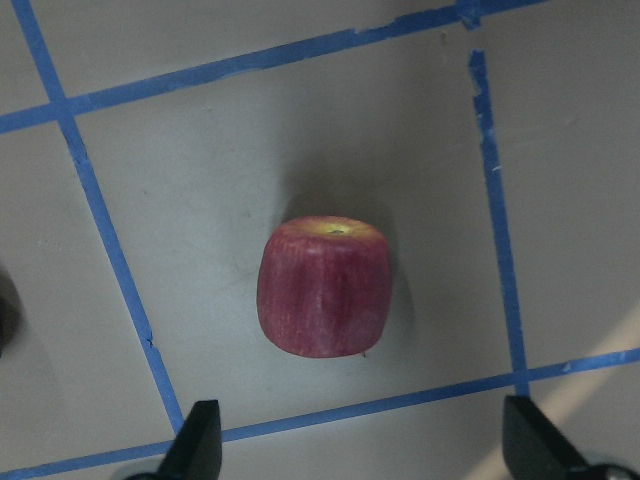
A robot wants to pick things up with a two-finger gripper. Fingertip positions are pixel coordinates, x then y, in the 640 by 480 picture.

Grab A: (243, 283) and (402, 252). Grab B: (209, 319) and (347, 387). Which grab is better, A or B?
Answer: A

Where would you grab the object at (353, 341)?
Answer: [[243, 281], [407, 283]]

